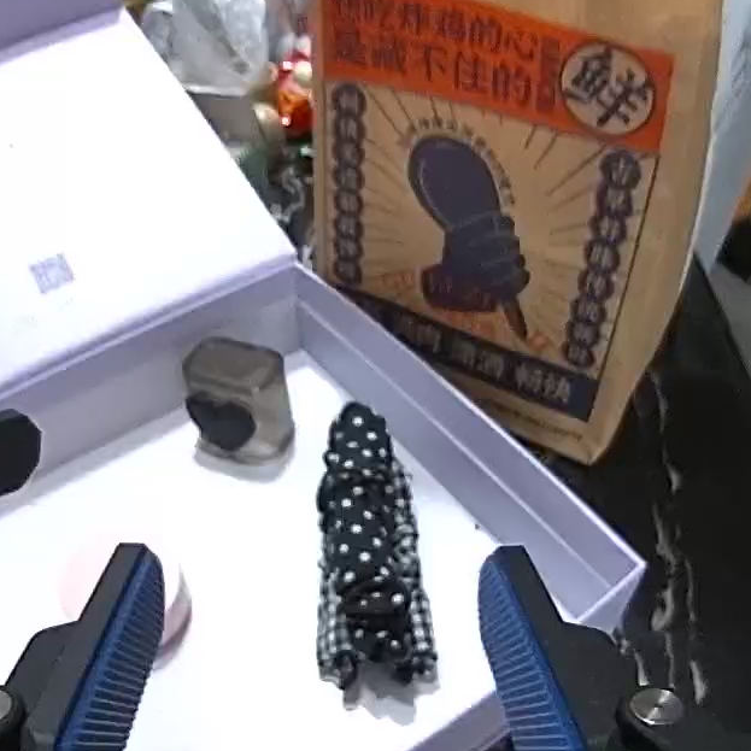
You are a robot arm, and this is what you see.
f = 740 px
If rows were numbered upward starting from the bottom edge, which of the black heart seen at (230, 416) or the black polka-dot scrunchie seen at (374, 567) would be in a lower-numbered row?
the black polka-dot scrunchie
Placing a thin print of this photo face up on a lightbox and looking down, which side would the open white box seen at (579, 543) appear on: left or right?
right
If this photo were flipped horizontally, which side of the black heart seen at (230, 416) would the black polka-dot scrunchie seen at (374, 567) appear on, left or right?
left
